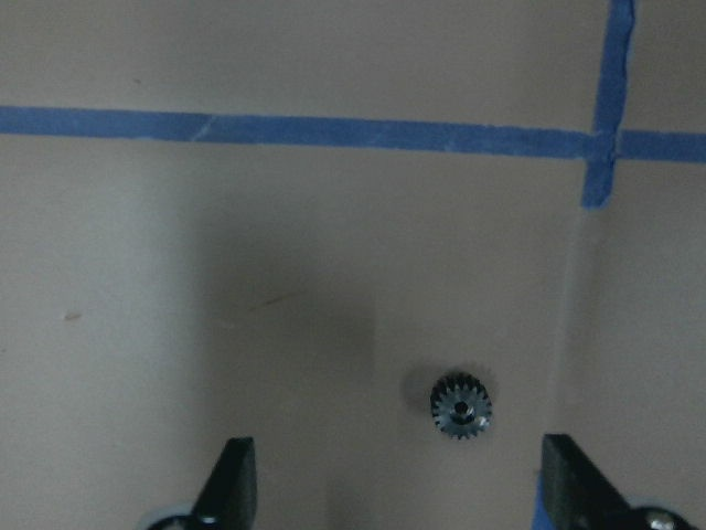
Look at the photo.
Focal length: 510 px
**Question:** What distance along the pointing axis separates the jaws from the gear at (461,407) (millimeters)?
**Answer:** That'd be 30 millimeters.

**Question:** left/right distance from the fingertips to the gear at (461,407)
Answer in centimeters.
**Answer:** Best guess: 2.7 centimeters to the right.

